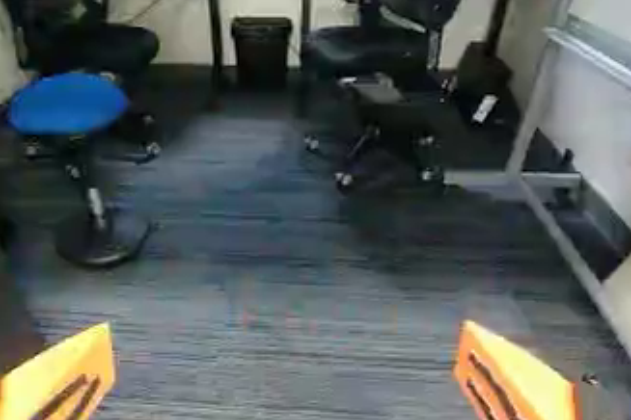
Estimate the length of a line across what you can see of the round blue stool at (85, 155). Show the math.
Real size ≈ 60.6 cm
Edges: (55, 75), (125, 261)
Size in the image = √((125 − 55)² + (261 − 75)²) = 199 px
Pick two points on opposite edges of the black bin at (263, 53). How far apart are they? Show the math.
Real size ≈ 30.7 cm
Edges: (236, 53), (286, 53)
Size in the image = 286 − 236 = 50 px
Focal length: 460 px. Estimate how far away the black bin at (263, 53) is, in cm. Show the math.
Depth = focal length × real size ÷ size in the image = 460 × 30.7 ÷ 50 = 282.4 cm
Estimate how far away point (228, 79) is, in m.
3.03
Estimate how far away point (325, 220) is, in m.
1.75
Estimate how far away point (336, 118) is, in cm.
251.9
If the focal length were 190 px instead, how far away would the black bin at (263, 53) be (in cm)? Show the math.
Depth = focal length × real size ÷ size in the image = 190 × 30.7 ÷ 50 = 116.7 cm
